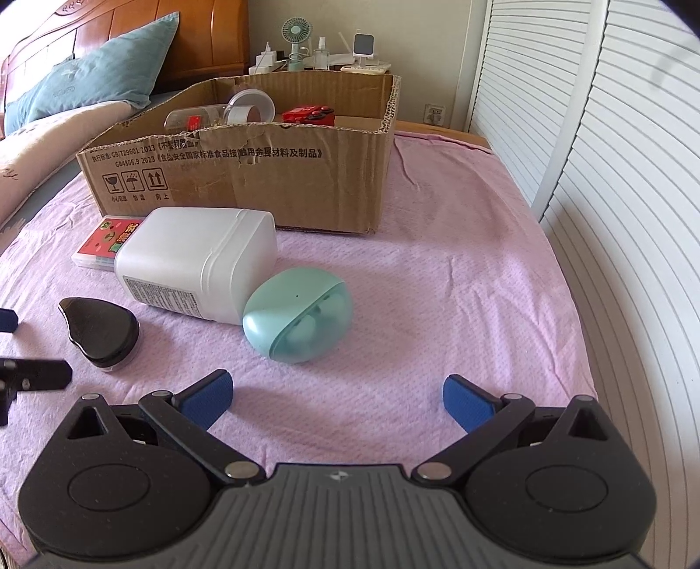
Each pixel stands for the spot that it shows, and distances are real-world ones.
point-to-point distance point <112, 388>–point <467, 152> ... 39 centimetres
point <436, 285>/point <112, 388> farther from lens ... point <436, 285>
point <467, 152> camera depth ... 33 centimetres
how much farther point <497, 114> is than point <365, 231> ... 59 centimetres
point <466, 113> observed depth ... 107 centimetres
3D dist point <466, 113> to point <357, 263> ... 122 centimetres
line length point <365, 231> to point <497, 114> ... 91 centimetres
